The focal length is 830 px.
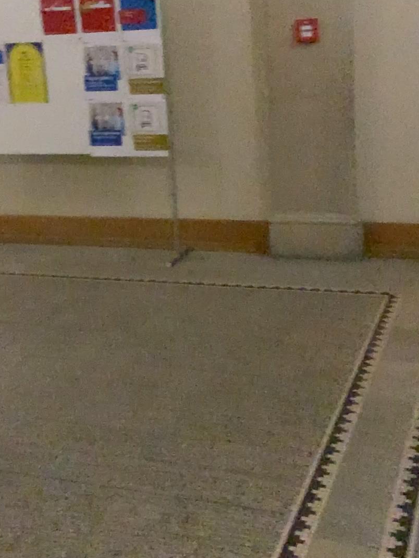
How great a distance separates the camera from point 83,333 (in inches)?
174

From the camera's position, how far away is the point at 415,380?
3655 millimetres

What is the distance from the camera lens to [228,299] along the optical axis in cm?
483

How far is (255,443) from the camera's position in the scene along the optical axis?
10.5ft

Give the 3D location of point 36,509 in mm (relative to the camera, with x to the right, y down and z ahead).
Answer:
(-580, 772, 2853)

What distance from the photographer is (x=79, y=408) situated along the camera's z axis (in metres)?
3.57

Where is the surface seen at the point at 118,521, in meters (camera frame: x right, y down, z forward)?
(-0.30, 0.78, 2.77)

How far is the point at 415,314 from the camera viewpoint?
14.6ft

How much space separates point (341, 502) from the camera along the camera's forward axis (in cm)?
281

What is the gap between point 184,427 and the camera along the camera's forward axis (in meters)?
3.36

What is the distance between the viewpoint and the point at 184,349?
413cm
